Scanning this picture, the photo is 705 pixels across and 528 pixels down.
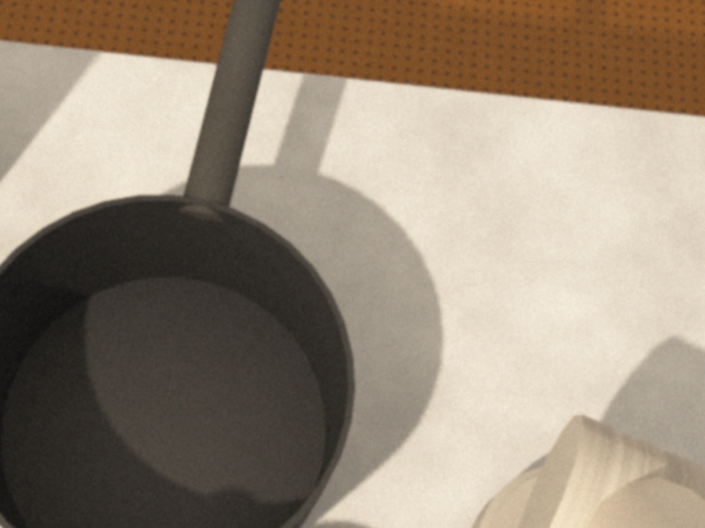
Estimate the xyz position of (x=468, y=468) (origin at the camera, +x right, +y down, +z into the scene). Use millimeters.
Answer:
(58, 102, 580)

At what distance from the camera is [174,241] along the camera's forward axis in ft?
1.820

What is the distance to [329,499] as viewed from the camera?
1.861 ft

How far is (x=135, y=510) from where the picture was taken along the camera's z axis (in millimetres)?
552

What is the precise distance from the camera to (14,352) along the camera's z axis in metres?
0.555

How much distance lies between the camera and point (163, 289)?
0.594m

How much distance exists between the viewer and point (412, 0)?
1.658 meters

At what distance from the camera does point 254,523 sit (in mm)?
555

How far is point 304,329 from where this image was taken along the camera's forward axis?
1.848 feet

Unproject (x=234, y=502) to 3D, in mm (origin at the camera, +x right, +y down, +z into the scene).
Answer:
(-57, 115, 558)

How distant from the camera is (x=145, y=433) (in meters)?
0.566
